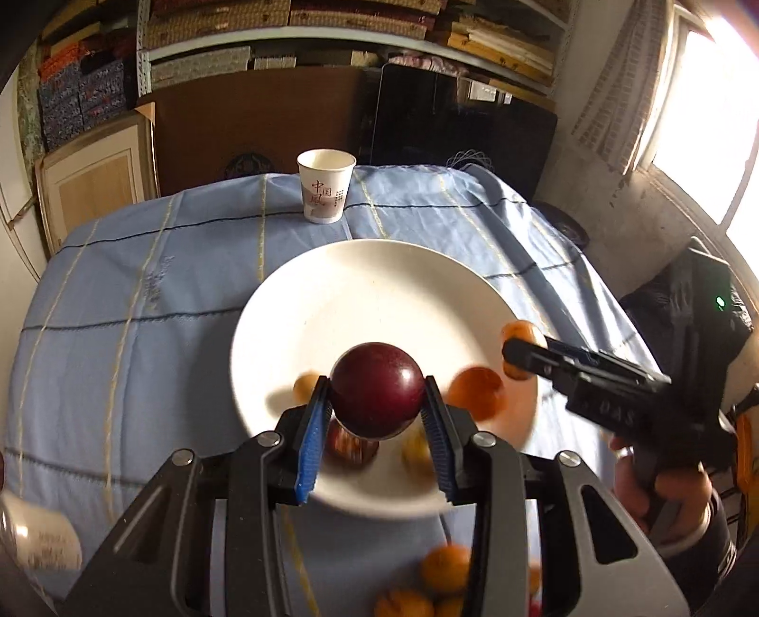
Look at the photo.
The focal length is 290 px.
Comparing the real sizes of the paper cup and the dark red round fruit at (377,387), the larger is the paper cup.
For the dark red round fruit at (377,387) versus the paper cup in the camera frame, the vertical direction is down.
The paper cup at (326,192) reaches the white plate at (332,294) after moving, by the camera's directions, 18mm right, 128mm down and 50mm back.
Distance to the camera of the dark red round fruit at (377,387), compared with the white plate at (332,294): closer.
